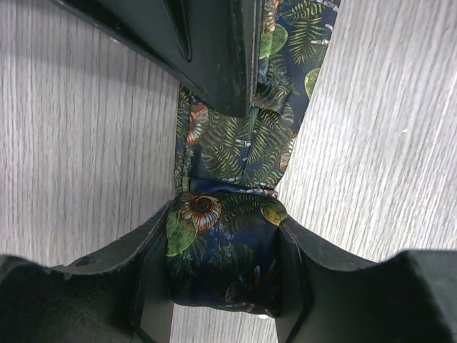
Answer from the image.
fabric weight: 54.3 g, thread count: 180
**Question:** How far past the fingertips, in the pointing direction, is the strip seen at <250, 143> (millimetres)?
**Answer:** ~14 mm.

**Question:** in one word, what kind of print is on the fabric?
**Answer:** botanical

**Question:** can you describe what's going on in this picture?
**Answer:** a pair of black gripper fingers is pinching the end of a dark patterned piece of fabric. the fabric runs up and away from the gripper, and another black object comes in from the top left, partly covering it. everything is over a pale, streaky surface.

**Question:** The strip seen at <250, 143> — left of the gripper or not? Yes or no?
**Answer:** No.

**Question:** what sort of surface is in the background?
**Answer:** a light grey wood-grain surface

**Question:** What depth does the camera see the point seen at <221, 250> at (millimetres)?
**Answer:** ~101 mm.

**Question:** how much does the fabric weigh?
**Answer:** 54.3 g

